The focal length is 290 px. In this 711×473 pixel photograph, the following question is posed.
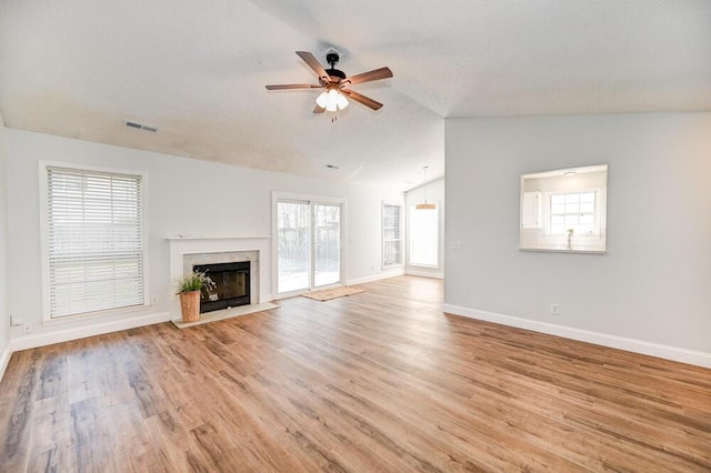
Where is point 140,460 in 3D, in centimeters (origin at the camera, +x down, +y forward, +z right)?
(135, 176, -129)

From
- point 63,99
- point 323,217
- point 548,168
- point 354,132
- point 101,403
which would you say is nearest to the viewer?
point 101,403

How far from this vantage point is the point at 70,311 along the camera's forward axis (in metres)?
3.75

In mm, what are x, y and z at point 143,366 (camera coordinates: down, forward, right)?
(1326, 2975, -2149)

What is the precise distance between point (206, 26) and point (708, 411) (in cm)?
493

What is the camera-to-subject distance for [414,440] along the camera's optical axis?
6.26ft

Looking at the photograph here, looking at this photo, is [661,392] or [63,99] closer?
[661,392]

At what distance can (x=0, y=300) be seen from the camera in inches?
114

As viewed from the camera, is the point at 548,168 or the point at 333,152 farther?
the point at 333,152

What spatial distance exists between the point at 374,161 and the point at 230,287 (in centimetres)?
364

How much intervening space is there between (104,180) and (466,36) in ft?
15.3

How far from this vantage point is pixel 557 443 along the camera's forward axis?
1876 millimetres

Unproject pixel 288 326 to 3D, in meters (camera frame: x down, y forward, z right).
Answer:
(1.28, 4.15, -0.95)

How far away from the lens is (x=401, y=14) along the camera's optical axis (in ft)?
6.97

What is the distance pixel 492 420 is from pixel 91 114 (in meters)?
4.88

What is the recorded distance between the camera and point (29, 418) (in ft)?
7.14

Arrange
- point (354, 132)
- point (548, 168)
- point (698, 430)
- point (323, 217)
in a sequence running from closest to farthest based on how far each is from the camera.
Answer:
point (698, 430)
point (548, 168)
point (354, 132)
point (323, 217)

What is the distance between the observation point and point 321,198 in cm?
652

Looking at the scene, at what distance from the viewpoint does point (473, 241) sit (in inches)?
176

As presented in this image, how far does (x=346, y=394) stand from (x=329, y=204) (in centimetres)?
483

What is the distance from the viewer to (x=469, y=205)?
4500mm

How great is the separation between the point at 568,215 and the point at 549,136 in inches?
53.6

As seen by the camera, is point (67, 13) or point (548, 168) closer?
point (67, 13)
